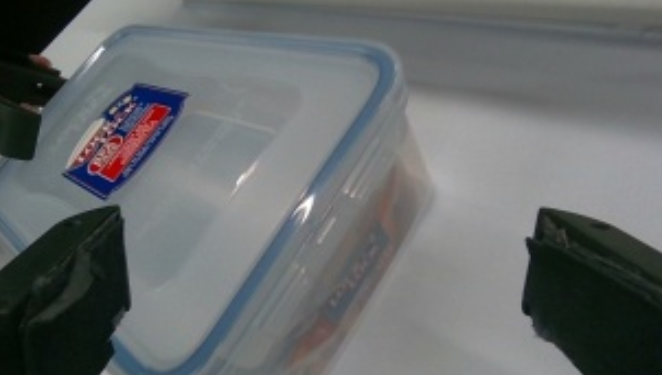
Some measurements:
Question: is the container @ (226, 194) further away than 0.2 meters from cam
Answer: No.

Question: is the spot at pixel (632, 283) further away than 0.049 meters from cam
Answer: Yes.

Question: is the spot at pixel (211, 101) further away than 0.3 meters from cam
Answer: No.

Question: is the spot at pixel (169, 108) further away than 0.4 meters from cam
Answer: No.

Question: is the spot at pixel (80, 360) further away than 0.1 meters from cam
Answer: No.

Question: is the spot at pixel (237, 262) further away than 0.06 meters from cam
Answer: Yes.

